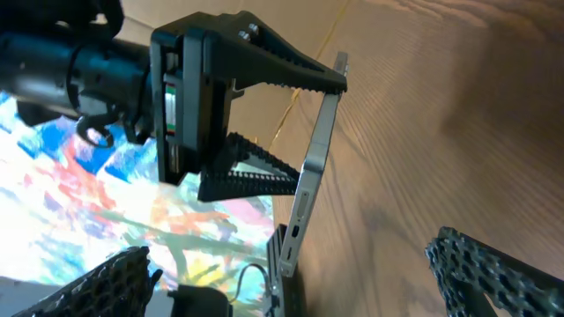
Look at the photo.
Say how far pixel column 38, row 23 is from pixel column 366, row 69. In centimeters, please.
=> I get 40.5 cm.
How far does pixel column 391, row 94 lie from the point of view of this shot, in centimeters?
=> That's 36.6 cm.
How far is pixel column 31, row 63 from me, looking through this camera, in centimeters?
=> About 15.8 cm.
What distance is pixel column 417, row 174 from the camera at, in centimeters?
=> Close to 28.0 cm.
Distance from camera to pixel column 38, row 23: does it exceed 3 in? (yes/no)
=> yes
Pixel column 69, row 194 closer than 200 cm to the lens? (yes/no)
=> yes
